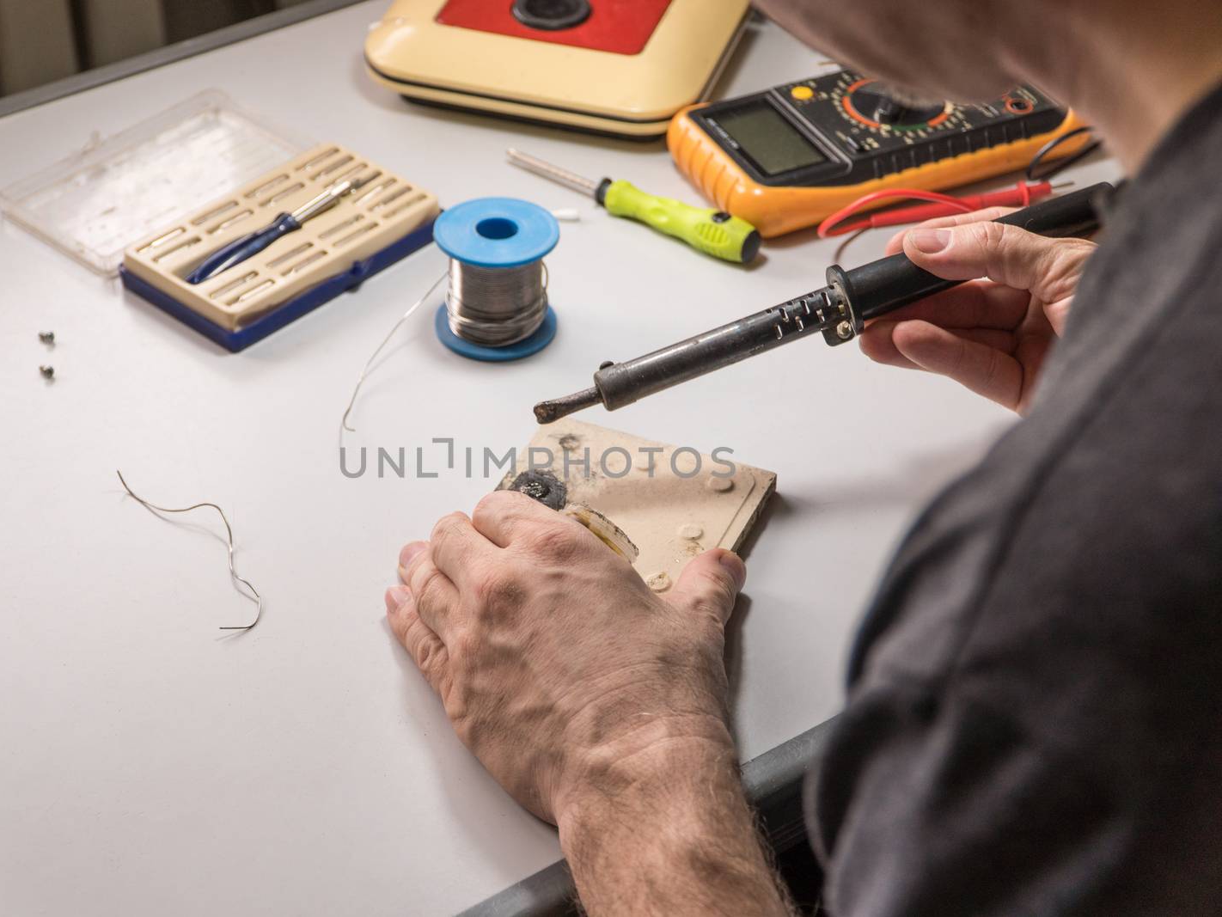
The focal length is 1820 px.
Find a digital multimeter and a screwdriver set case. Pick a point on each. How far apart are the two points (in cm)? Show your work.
Digital multimeter: at (854, 144), depth ≈ 79.1 cm
Screwdriver set case: at (218, 206), depth ≈ 76.0 cm
Offset in the image plane ≈ 27.2 cm
Depth offset = 79.1 − 76.0 = 3.1 cm
Distance = √(offset in the image plane² + depth offset²) = √(27.2² + 3.1²) = 27.4 cm
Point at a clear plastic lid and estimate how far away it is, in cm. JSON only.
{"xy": [146, 178], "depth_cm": 79.4}
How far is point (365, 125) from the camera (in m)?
0.84
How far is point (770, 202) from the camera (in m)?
0.77
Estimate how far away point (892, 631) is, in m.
0.44
